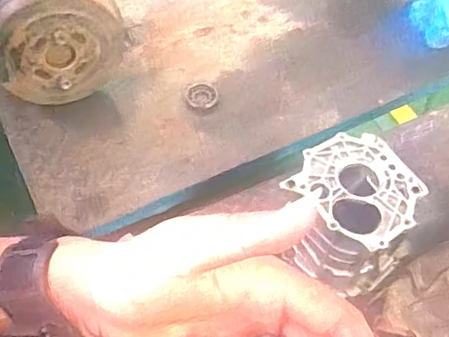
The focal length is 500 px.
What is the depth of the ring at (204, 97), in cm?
107.9
